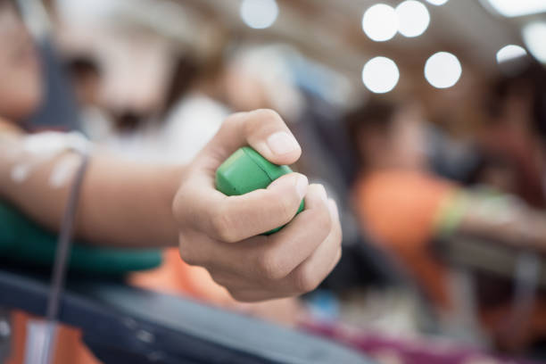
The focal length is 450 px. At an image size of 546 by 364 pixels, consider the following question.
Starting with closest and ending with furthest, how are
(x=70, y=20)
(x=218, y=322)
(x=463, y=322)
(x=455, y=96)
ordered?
(x=218, y=322) → (x=463, y=322) → (x=455, y=96) → (x=70, y=20)

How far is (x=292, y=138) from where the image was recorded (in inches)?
7.9

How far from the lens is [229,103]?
0.61m

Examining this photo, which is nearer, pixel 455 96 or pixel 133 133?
pixel 133 133

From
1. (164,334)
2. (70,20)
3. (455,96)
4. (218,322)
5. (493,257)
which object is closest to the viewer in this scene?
(164,334)

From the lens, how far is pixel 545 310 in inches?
32.2

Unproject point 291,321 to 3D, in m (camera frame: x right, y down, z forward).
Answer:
(0.02, 0.14, 0.46)

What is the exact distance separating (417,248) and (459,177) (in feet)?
3.30

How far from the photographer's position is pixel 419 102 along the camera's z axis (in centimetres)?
170

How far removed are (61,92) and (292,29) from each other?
2.12 metres

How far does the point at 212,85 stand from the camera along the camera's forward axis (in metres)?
0.94

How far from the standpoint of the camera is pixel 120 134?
1304 millimetres

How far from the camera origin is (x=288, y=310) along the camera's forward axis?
45 cm

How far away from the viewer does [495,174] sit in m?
1.34

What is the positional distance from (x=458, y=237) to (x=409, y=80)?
1.01ft

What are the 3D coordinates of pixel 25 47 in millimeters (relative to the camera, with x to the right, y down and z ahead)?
(-237, -129, 432)

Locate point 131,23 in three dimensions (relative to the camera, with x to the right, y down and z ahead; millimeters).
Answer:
(-962, -1078, 3074)

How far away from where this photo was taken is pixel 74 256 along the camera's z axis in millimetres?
359

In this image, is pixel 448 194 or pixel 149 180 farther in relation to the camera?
pixel 448 194

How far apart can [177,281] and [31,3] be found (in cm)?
69

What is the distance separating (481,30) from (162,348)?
17.5 inches

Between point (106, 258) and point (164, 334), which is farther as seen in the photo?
point (106, 258)

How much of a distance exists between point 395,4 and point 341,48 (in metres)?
1.76
